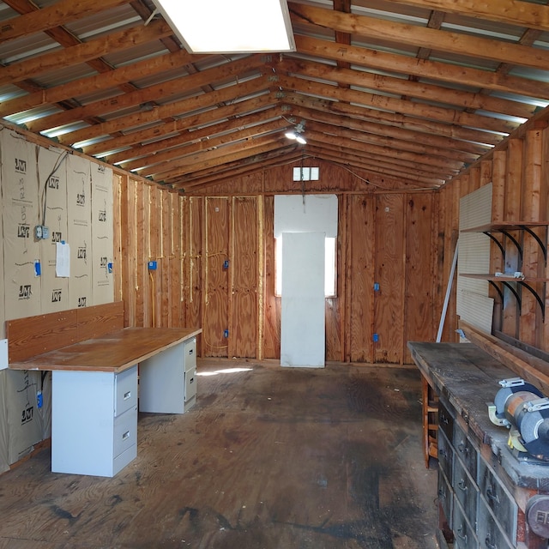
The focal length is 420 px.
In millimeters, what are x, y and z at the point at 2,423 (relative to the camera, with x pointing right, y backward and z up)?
(-2028, -3096, -1108)

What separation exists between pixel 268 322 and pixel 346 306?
4.10 ft

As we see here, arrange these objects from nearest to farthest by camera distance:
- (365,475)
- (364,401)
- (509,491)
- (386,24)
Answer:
(509,491)
(386,24)
(365,475)
(364,401)

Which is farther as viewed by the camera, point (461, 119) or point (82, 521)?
point (461, 119)

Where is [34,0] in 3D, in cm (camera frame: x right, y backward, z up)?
(-136, -235, 155)

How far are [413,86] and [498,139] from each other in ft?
3.13

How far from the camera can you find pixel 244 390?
515 centimetres

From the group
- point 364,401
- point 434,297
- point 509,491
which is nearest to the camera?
point 509,491

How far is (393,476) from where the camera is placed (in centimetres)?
313

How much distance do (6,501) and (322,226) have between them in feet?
16.1

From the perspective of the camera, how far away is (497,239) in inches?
139

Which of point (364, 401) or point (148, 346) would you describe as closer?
point (148, 346)

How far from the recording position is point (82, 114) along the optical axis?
3395 millimetres

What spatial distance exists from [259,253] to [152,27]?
4145 mm

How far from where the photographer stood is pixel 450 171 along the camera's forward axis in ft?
16.1

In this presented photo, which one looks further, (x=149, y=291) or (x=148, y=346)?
(x=149, y=291)

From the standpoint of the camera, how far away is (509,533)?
4.41 ft

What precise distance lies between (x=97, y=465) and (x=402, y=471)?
7.62ft

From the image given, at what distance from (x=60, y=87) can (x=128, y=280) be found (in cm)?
233

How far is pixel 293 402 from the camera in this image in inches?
186

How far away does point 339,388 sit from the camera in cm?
525

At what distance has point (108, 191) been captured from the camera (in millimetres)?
4504

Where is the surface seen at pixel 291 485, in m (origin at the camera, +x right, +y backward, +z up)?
(0.12, -3.02, -1.53)
